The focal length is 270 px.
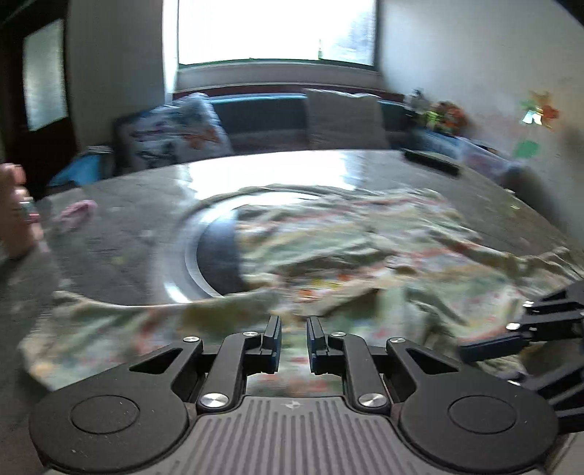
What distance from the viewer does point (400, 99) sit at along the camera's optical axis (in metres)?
2.13

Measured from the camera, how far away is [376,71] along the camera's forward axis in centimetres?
234.6

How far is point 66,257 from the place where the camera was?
0.884 feet

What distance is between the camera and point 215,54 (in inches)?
77.16

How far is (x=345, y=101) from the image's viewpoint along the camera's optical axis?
5.514 feet

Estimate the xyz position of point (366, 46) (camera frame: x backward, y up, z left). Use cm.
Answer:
(-222.3, 229.9, -78.5)

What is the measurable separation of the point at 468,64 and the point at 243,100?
5.592 ft

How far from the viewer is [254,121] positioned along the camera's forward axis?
1676mm

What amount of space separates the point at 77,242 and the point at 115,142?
1.56 meters

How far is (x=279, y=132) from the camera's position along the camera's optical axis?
1.76m

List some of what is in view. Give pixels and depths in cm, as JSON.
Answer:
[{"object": "dark remote", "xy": [431, 163], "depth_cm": 59.4}]

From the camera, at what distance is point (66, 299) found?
211 millimetres

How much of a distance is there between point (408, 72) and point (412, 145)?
839mm

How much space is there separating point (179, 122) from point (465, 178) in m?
1.52

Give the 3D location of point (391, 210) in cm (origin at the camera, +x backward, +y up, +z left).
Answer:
(-37.1, 6.6, -13.9)

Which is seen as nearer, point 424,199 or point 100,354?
point 100,354

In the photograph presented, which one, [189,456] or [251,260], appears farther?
[251,260]

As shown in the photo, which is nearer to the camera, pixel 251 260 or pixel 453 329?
pixel 453 329
